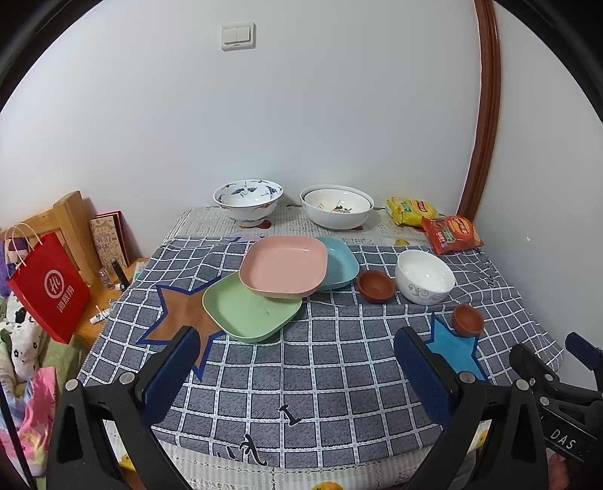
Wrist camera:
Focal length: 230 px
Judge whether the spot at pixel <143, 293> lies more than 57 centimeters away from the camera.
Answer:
no
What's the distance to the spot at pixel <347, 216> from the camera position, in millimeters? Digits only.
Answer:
522
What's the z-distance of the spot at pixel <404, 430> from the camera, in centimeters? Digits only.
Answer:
21.6
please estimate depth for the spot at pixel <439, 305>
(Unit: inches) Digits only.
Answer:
14.5
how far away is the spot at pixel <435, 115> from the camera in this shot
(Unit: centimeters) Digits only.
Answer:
52.9
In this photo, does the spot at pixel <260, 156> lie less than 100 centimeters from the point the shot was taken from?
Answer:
yes
